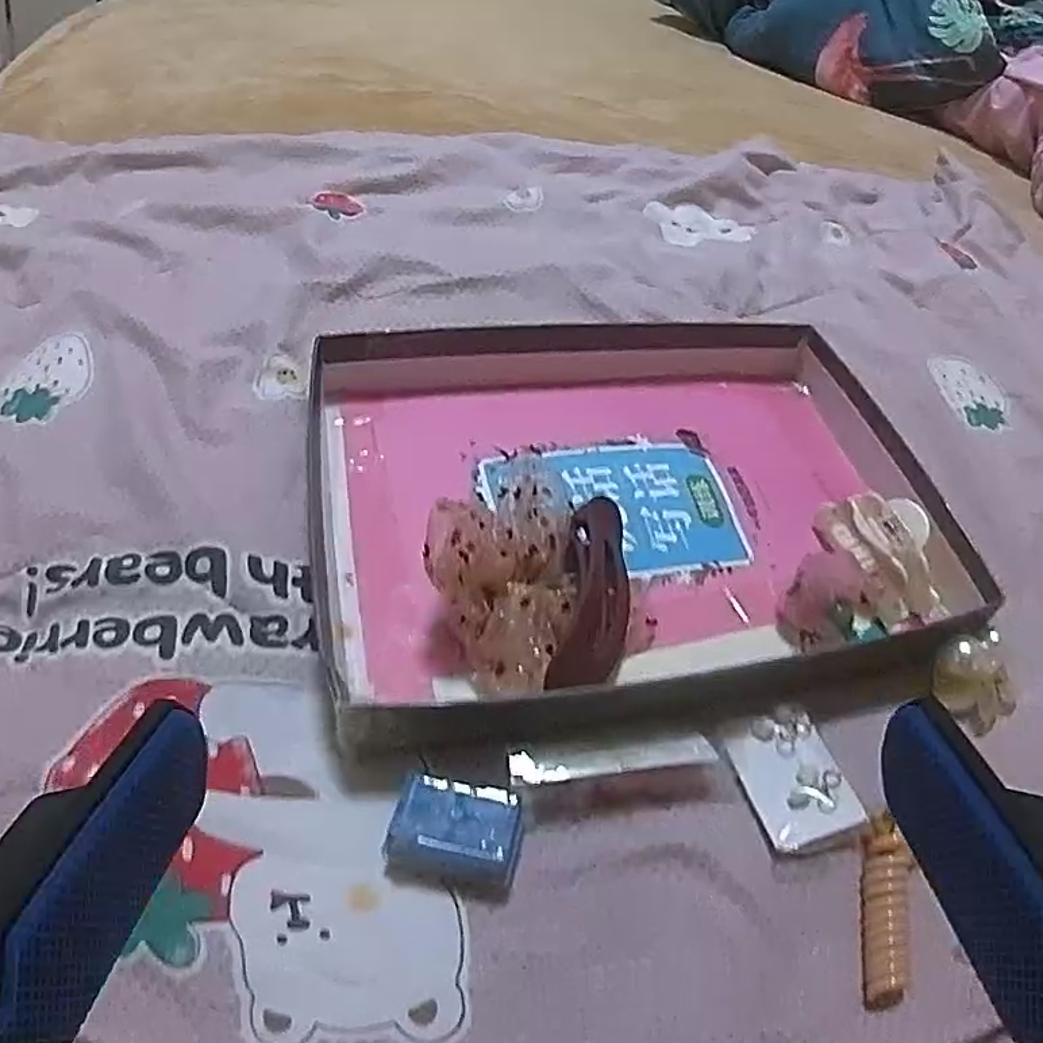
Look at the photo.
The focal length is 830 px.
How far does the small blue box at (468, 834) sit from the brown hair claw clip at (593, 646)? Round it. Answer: 0.10 m.
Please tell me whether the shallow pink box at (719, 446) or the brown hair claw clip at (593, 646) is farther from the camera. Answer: The shallow pink box.
